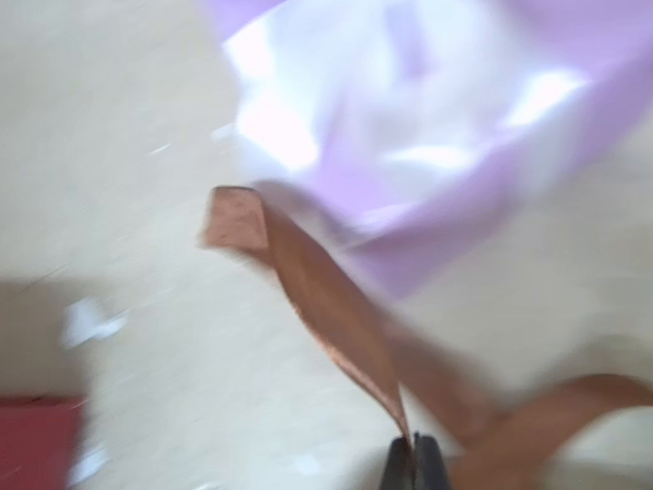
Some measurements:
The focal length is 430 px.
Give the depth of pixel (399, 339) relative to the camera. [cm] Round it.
19 centimeters
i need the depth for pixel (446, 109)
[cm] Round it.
11 centimeters
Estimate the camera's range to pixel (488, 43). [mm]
111 millimeters
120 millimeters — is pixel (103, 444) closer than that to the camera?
Nope
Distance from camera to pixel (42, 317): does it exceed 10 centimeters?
Yep
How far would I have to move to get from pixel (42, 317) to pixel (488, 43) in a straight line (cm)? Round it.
25 centimeters
